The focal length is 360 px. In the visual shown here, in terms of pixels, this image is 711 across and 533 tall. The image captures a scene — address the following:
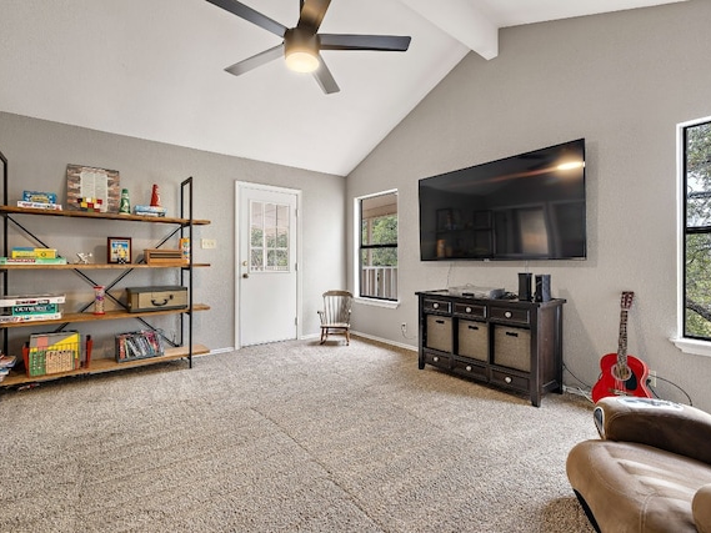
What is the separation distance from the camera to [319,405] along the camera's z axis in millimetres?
2762

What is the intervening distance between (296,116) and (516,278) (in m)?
2.92

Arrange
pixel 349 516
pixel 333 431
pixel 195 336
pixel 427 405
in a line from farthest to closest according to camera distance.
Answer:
pixel 195 336 → pixel 427 405 → pixel 333 431 → pixel 349 516

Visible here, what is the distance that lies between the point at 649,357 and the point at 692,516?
2.05 m

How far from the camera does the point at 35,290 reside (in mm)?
3275

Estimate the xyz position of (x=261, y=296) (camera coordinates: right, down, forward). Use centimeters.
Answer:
(-122, 39, 465)

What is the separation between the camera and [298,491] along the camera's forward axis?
1.73 m

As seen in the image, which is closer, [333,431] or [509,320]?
[333,431]

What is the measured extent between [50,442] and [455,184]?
3831 millimetres

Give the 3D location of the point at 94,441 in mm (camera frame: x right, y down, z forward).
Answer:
(-1619, 1084, 2191)

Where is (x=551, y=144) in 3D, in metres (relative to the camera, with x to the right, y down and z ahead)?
(1.69, -1.06, 3.15)

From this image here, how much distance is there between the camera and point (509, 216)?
129 inches

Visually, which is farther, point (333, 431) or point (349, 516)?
point (333, 431)

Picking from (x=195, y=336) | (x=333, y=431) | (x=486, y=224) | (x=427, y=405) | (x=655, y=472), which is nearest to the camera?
(x=655, y=472)

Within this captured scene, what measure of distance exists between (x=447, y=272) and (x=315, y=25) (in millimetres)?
2739

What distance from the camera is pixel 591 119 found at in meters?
2.90

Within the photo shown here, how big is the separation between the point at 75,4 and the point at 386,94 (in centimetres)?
283

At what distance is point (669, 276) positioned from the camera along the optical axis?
2552mm

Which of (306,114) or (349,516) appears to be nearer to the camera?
(349,516)

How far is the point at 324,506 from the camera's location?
163cm

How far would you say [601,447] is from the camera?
1.43m

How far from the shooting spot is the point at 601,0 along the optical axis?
2.64m

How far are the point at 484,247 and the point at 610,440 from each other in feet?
7.16
